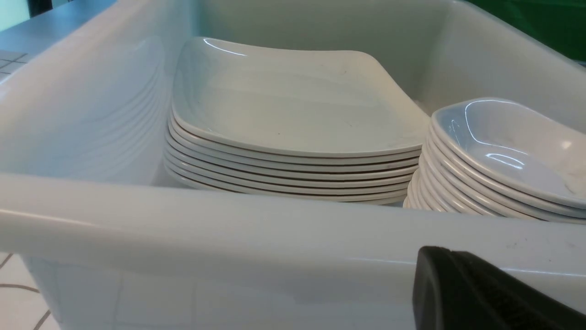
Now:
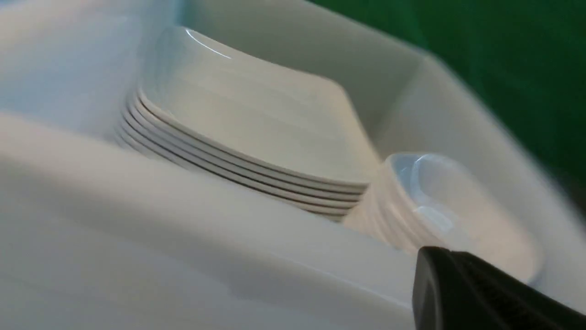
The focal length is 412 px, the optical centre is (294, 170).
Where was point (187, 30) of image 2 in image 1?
[204, 39]
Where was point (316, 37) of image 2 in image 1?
[333, 11]
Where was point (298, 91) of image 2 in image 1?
[326, 72]
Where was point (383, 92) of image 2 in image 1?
[416, 50]
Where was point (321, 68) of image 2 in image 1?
[346, 42]
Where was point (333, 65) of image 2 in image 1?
[357, 35]
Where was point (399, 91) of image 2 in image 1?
[432, 44]
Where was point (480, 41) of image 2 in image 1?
out of view
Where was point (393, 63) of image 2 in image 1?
[420, 16]
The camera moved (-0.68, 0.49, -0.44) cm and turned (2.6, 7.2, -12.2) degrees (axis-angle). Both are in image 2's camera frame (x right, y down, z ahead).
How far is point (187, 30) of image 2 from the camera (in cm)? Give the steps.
Same point in image 1: (204, 39)
Lens distortion: small
Corrected for the turn = (204, 39) rotated by (-2.6, -7.2, 12.2) degrees = (179, 34)
Parallax in x = 179 - 187 = -8 px, too small to triangulate
Estimated depth ≈ 46.2 cm
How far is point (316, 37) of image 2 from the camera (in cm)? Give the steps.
Same point in image 1: (333, 11)
Lens distortion: small
Corrected for the turn = (333, 11) rotated by (-2.6, -7.2, 12.2) degrees = (311, 39)
Parallax in x = 311 - 316 = -5 px, too small to triangulate
Estimated depth ≈ 54.3 cm
